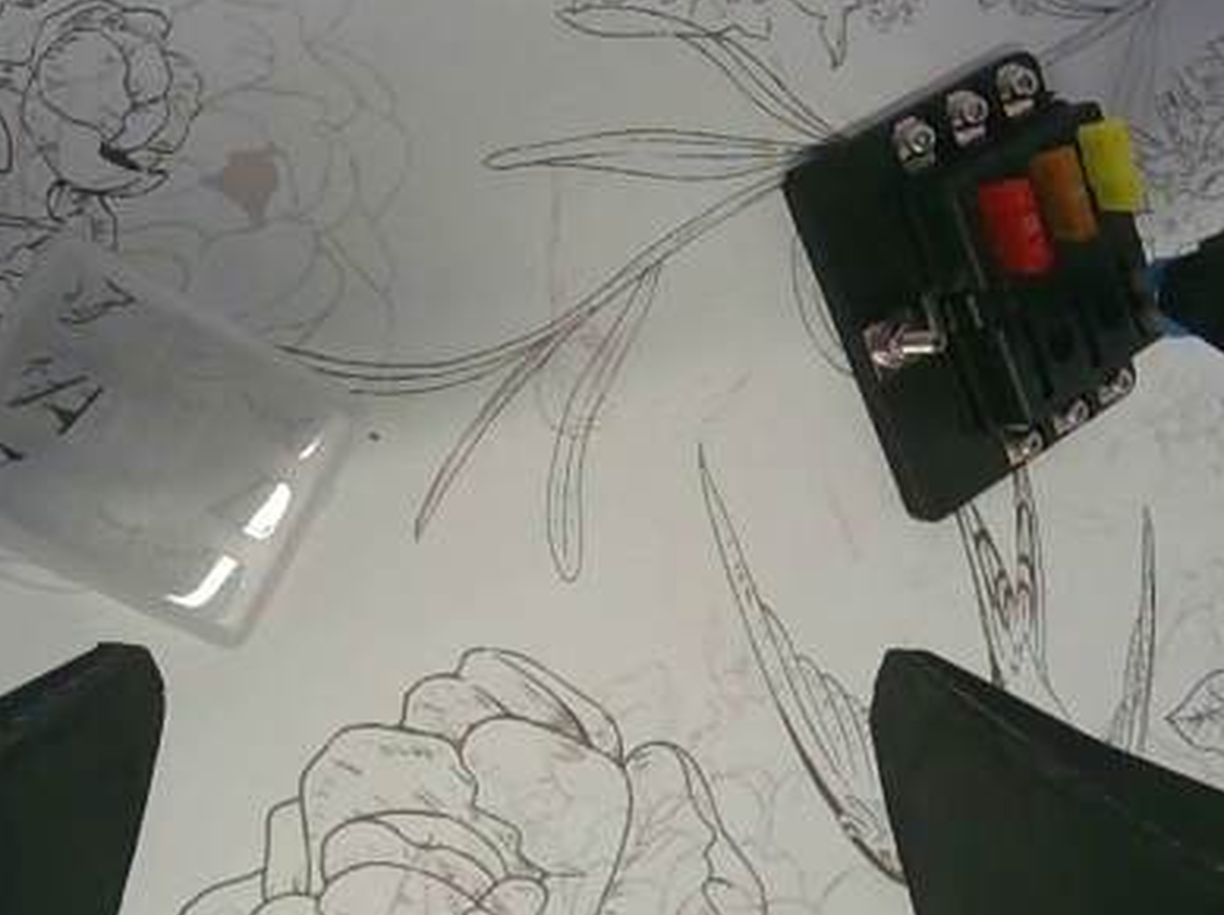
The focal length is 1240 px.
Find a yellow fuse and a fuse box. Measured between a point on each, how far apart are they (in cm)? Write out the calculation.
Yellow fuse: pixel (1109, 143), depth ≈ 25.4 cm
Fuse box: pixel (970, 237), depth ≈ 25.3 cm
Difference in the image plane ≈ 3.6 cm
Depth difference = 25.4 - 25.3 = 0.1 cm
Straight-line distance = √(difference in the image plane² + depth difference²) = √(3.6² + 0.1²) = 3.6 cm
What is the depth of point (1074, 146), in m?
0.260
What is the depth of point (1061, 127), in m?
0.258
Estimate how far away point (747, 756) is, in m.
0.272
